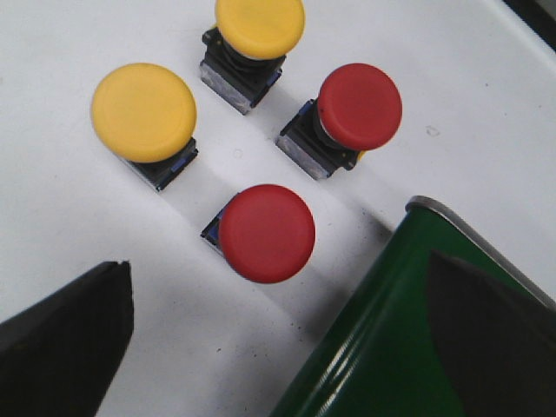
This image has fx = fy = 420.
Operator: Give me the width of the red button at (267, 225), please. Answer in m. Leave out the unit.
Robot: 0.037
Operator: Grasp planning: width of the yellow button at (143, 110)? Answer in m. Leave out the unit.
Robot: 0.037
